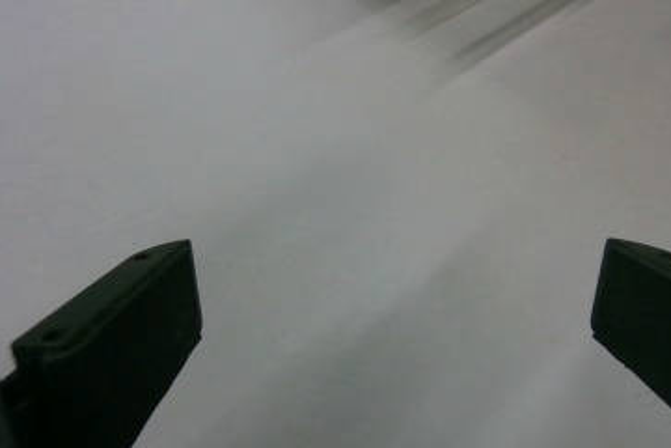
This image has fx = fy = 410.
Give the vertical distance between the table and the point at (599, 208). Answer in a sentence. Its height is 0.0 centimetres.
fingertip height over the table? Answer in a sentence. The drop is 3.9 centimetres.
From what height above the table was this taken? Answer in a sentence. The camera is at 14.0 centimetres.
